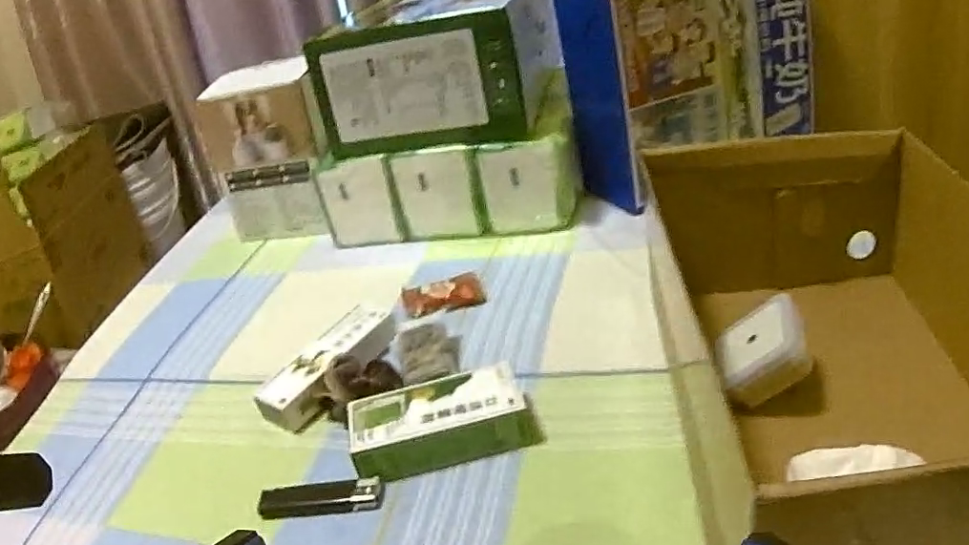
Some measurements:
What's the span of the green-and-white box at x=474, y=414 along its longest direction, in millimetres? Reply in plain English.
Taking its longest dimension, the green-and-white box at x=474, y=414 measures about 114 mm.

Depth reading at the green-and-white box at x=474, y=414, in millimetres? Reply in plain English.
In camera coordinates, the green-and-white box at x=474, y=414 has a depth of 449 mm.

